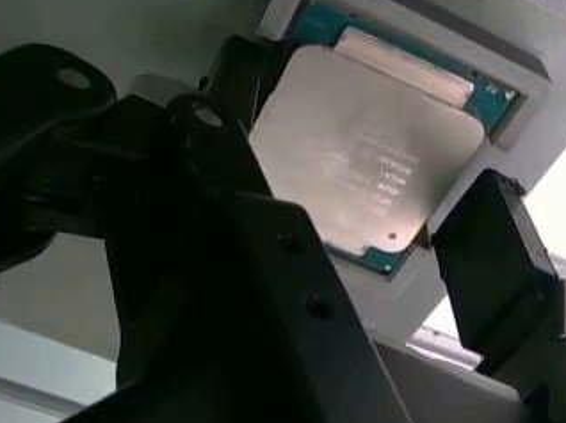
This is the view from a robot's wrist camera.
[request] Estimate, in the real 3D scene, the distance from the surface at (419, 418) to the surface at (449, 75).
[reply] Roughly 76 millimetres
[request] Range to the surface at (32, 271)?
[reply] Roughly 190 millimetres
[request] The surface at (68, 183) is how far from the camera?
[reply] Roughly 107 millimetres
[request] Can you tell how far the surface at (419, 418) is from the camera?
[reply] Roughly 81 millimetres
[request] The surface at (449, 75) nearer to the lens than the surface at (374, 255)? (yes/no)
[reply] Yes
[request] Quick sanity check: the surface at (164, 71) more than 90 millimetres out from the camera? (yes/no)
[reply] Yes
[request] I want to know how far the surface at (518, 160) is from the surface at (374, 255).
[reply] Roughly 39 millimetres
